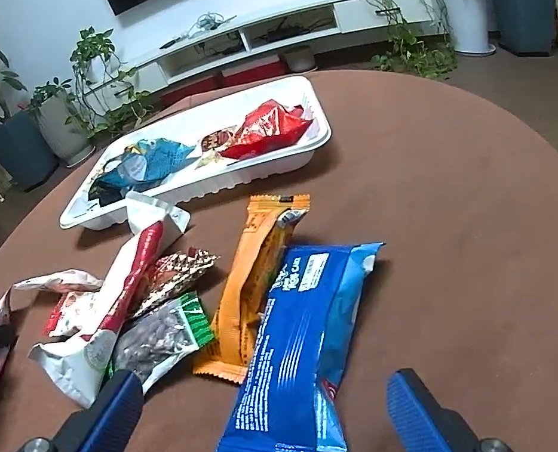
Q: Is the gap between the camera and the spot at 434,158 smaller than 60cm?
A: yep
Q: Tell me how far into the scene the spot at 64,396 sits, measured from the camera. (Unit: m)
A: about 0.190m
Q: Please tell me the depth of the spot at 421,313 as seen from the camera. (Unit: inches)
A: about 6.7in
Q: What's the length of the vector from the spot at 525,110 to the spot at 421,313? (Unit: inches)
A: about 56.2in
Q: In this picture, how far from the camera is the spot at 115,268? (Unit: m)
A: about 0.234m
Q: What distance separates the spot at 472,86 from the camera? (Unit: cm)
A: about 136.9cm
